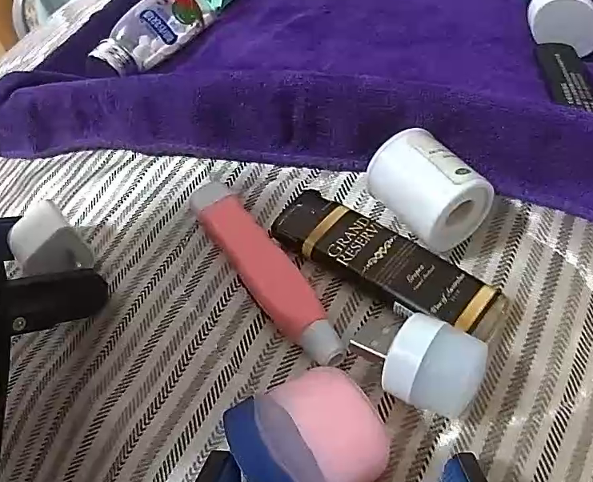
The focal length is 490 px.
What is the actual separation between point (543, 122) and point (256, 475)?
13.1cm

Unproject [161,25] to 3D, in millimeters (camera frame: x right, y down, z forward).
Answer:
(-80, -129, 263)

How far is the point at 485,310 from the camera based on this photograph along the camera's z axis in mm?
130

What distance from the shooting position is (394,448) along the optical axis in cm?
11.9

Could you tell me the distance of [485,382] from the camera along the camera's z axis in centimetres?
12.5

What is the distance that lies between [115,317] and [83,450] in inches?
1.95

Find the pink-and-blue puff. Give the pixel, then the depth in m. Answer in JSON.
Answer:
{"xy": [309, 450], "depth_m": 0.105}

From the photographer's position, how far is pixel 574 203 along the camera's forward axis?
0.15 m

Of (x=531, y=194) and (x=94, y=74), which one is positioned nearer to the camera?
(x=531, y=194)

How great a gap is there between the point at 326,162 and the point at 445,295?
7.5cm

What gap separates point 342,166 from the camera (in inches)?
7.30

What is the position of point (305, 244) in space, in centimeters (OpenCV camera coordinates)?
(0.3, 0.1, 15.8)

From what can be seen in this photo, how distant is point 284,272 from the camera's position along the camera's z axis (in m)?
0.15

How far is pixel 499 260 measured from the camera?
14.9 centimetres

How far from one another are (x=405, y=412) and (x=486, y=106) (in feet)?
0.32

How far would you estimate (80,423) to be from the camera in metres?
0.14

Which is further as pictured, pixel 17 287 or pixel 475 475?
pixel 17 287

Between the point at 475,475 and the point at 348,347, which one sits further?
the point at 348,347
